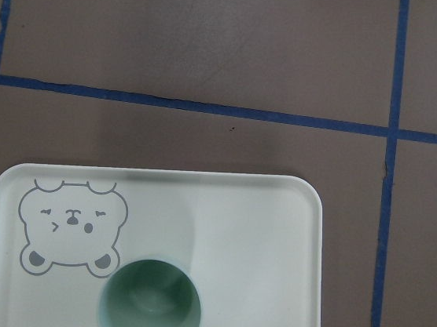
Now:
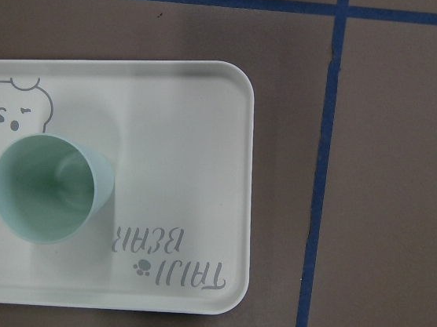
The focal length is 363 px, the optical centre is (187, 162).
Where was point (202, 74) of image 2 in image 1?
[271, 185]
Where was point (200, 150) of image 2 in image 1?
[270, 255]
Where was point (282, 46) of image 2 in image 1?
[342, 162]
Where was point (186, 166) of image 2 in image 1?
[256, 271]
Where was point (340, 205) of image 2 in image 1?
[397, 309]
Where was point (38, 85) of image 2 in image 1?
[114, 190]
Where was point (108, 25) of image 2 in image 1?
[184, 136]
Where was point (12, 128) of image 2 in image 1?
[86, 231]
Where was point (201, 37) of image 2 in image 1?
[270, 150]
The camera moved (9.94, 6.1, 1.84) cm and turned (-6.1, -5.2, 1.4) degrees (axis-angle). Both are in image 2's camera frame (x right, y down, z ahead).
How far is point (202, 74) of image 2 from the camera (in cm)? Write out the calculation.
Same point in image 1: (271, 185)
Lens distortion: small
Corrected for the turn = (271, 185) rotated by (6.1, 5.2, -1.4) degrees = (307, 144)
Shift in x = 307 - 202 = 105 px
Pixels from centre = 307 - 187 = 120 px
Depth = (focal length · move right - pixels from centre · move ahead) / shift = (363 · 9.94 - 120 · 1.84) / 105 = (3608.22 - 220.8) / 105 = 3387.42 / 105 = 32.3 cm
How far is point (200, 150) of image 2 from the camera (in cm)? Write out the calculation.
Same point in image 1: (270, 255)
Lens distortion: small
Corrected for the turn = (270, 255) rotated by (6.1, 5.2, -1.4) degrees = (305, 214)
Shift in x = 305 - 200 = 105 px
Pixels from centre = 305 - 187 = 118 px
Depth = (focal length · move right - pixels from centre · move ahead) / shift = (363 · 9.94 - 118 · 1.84) / 105 = (3608.22 - 217.12) / 105 = 3391.1 / 105 = 32.3 cm
